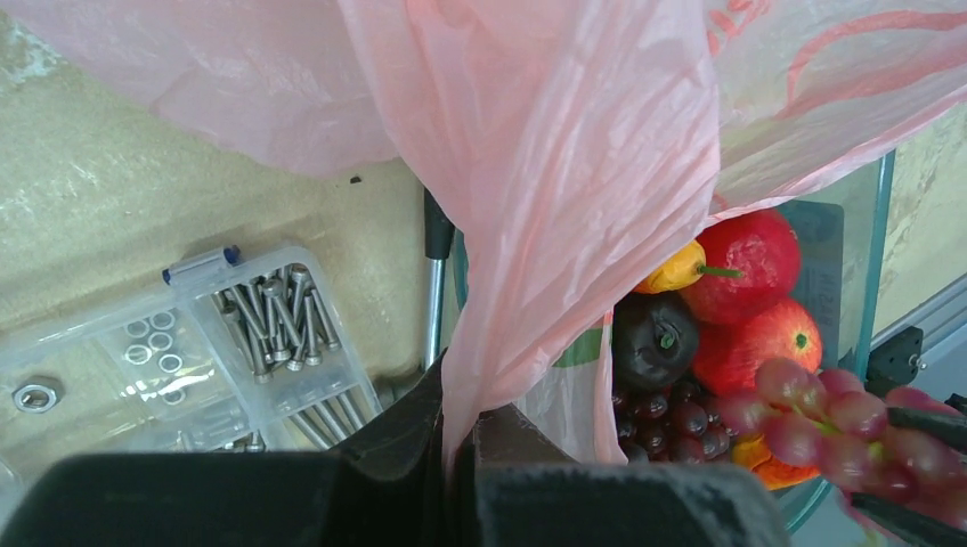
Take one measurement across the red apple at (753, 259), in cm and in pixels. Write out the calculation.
Physical size ≈ 6.8 cm
Edges: (683, 295), (796, 239)
Apparent size = √((796 − 683)² + (295 − 239)²) = 126 px
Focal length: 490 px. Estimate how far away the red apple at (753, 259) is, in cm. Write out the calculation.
Distance from the camera = focal length × physical size ÷ apparent size = 490 × 6.8 ÷ 126 = 26.4 cm
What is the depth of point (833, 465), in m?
0.189
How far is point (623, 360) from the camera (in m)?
0.270
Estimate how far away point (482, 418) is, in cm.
9.1
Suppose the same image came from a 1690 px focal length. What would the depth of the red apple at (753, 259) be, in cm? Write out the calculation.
Distance from the camera = focal length × physical size ÷ apparent size = 1690 × 6.8 ÷ 126 = 91.2 cm
